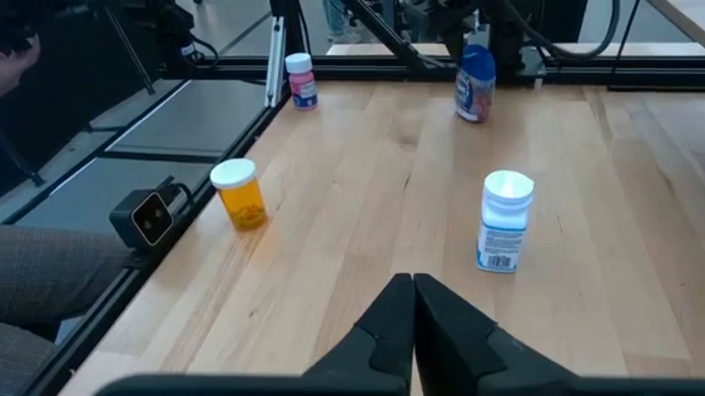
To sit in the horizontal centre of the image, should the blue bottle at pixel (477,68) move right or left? Left
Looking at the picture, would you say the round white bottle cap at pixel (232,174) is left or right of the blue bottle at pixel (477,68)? Left
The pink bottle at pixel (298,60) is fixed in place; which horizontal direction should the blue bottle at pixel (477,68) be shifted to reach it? Left
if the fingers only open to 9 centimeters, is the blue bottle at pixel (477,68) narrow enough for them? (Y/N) Y
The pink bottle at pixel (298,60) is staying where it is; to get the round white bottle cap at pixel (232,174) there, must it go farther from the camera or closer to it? Farther
